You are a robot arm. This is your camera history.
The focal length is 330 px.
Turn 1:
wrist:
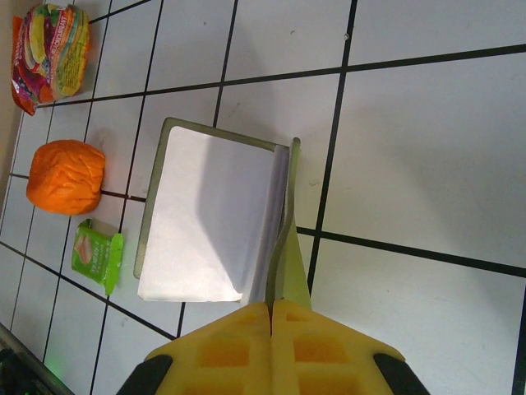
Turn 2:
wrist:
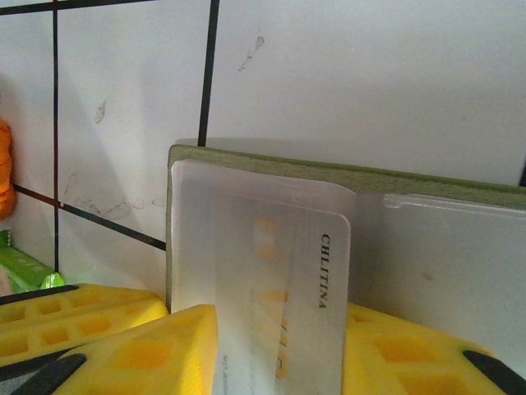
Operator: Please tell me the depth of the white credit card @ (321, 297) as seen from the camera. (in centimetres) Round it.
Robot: about 9 centimetres
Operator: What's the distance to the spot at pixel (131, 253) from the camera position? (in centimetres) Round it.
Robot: about 15 centimetres
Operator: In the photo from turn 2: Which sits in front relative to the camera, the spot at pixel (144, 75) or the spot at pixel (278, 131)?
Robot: the spot at pixel (278, 131)
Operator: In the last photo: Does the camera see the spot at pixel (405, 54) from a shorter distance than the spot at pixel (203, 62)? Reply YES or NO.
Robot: YES
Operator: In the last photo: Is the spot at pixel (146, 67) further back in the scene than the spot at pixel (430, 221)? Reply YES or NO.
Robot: YES
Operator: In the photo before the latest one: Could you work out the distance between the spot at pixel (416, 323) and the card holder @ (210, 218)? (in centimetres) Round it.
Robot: about 13 centimetres
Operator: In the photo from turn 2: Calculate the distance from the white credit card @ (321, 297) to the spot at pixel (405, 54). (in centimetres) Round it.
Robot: about 7 centimetres
